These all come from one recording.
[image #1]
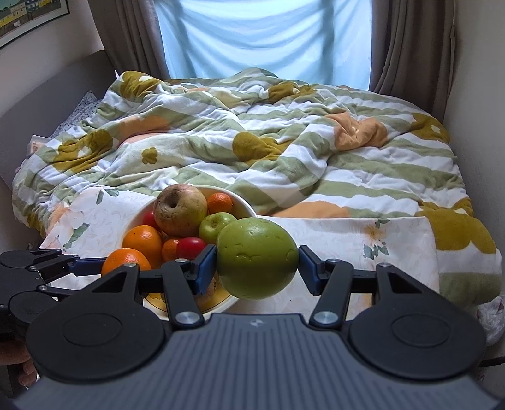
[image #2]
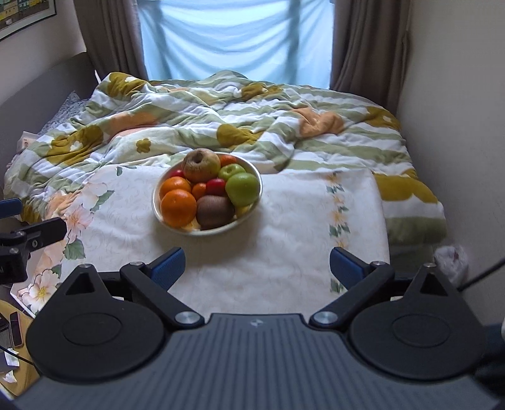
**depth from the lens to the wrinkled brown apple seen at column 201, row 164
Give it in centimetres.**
roughly 40.6 centimetres

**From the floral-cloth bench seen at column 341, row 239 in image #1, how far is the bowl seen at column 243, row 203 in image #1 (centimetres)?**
roughly 13.8 centimetres

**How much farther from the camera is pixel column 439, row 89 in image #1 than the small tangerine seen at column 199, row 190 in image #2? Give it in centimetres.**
43.3 centimetres

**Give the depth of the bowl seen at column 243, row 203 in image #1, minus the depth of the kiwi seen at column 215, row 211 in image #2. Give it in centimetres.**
-5.8 centimetres

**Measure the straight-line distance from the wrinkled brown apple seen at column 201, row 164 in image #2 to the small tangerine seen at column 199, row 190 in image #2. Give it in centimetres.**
roughly 4.6 centimetres

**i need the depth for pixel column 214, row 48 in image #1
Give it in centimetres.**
roughly 128.4 centimetres

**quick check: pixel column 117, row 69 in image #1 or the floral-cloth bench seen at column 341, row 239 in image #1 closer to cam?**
the floral-cloth bench seen at column 341, row 239 in image #1

